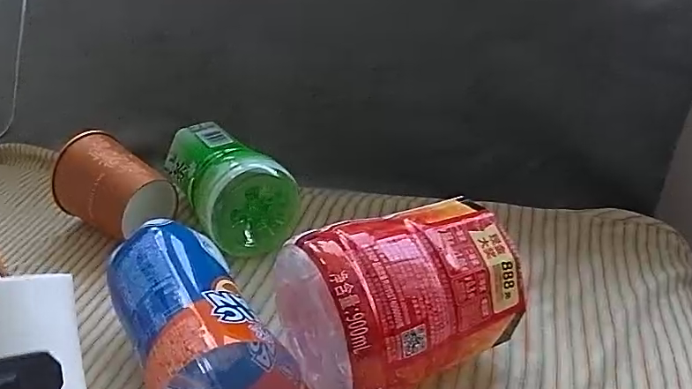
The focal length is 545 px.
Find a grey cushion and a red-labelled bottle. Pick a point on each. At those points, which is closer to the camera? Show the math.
Grey cushion: pixel (334, 56), depth ≈ 41.7 cm
Red-labelled bottle: pixel (404, 312), depth ≈ 21.2 cm
Comparison: 21.2 < 41.7
Closer: red-labelled bottle
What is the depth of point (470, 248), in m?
0.231
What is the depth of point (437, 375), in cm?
26.3
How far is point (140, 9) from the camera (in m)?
0.444
